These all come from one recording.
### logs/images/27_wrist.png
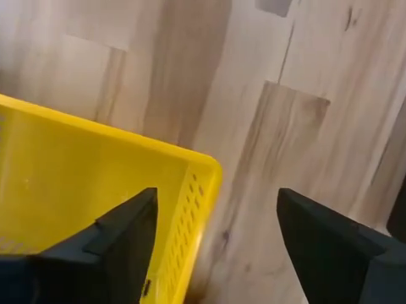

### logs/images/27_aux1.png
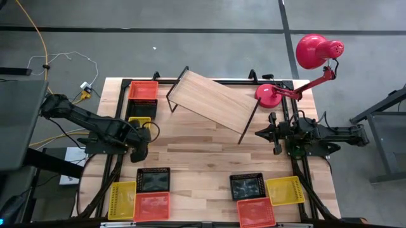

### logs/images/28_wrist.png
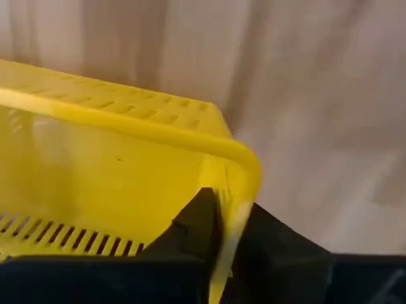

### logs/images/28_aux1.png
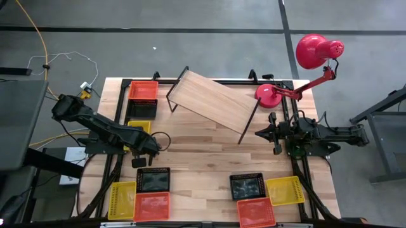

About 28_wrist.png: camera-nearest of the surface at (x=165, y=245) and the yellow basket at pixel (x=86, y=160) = The surface at (x=165, y=245).
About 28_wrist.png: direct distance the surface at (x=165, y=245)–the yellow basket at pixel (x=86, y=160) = 111 millimetres.
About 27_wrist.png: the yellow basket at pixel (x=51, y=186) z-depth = 188 millimetres.
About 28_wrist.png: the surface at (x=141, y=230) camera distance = 170 millimetres.
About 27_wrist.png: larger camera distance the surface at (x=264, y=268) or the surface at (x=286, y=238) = The surface at (x=264, y=268).
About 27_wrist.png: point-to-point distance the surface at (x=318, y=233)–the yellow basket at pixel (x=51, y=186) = 177 millimetres.
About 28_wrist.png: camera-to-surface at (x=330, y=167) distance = 151 millimetres.
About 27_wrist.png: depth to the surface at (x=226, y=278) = 202 millimetres.
